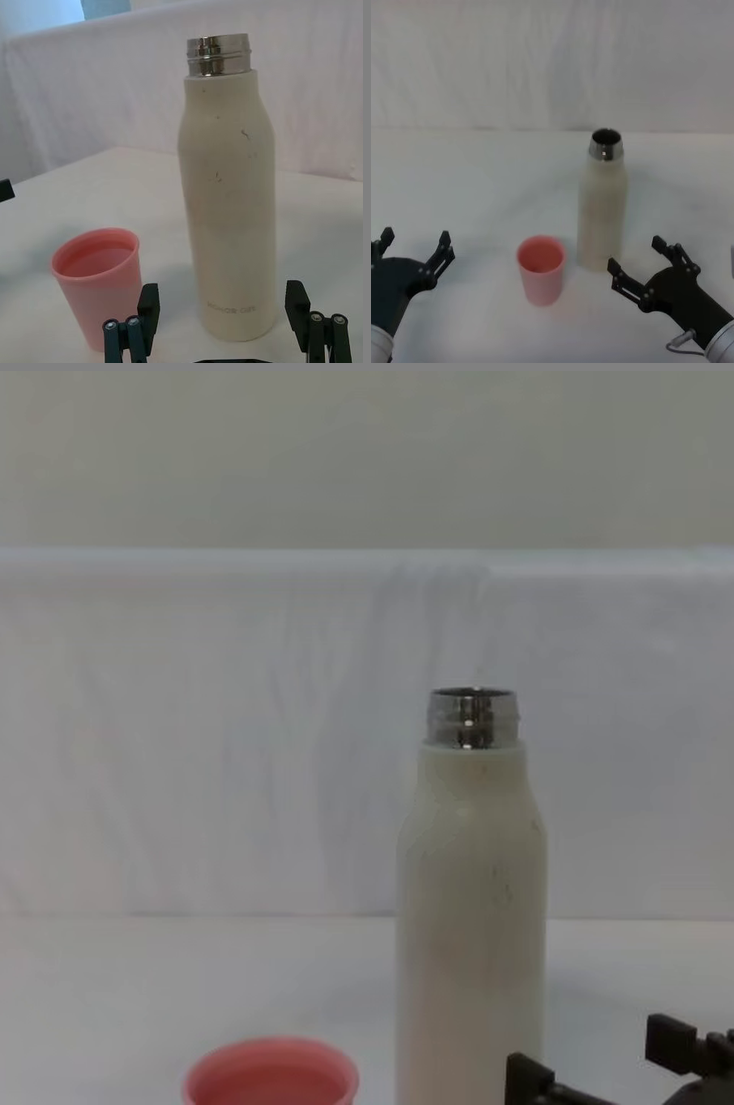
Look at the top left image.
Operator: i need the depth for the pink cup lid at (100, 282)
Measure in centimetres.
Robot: about 22.6 cm
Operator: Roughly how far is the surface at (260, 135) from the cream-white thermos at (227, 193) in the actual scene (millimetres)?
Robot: about 41 mm
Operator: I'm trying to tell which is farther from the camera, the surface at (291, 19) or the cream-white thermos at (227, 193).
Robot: the surface at (291, 19)
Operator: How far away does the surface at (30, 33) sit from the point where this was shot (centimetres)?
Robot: about 88.3 cm
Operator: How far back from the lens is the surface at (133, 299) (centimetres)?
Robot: about 25.2 cm
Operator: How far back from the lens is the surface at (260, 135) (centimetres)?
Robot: about 18.6 cm
